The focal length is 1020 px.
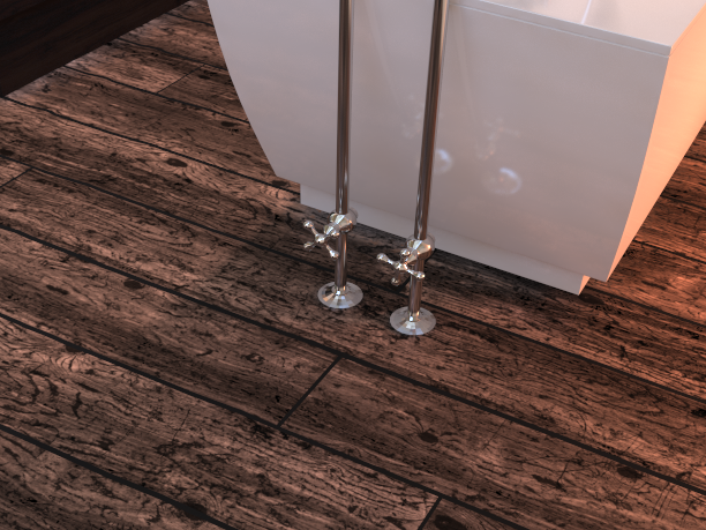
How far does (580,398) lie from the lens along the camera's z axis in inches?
69.9

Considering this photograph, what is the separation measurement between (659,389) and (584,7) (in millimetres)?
717

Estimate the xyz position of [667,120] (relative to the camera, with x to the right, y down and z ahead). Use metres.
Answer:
(0.50, -0.23, 1.60)

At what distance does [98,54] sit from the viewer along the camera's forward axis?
279 cm

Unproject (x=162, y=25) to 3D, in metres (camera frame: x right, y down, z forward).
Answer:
(-0.54, -0.68, 2.95)

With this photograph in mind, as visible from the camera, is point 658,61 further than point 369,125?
No

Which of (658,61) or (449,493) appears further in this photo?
(449,493)

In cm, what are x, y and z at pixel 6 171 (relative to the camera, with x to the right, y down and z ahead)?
(-76, -21, 231)

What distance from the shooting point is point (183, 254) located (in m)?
2.08

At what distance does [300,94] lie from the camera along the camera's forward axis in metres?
1.84

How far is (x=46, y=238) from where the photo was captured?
212 centimetres

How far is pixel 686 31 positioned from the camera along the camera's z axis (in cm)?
143

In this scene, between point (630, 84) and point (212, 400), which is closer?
point (630, 84)

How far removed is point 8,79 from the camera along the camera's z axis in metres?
2.58

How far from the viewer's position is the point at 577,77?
4.87 ft

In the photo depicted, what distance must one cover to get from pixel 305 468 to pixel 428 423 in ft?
0.74

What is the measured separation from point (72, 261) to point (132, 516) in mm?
654

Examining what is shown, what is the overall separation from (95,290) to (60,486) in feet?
1.55

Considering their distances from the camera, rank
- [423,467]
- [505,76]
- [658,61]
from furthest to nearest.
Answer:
[423,467], [505,76], [658,61]

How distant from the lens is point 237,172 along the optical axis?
2.33 m

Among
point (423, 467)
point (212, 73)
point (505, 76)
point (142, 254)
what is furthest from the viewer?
point (212, 73)

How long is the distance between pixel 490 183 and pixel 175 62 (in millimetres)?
1276

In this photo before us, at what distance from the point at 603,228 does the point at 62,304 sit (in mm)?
1003
